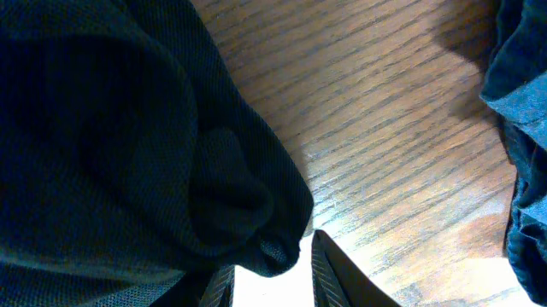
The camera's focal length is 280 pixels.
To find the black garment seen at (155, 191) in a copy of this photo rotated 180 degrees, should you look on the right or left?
Right.
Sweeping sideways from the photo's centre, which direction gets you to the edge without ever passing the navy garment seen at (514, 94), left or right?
Left.
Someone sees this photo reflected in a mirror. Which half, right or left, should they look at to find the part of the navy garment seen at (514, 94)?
Left.
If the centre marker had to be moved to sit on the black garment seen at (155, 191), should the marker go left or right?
Left.
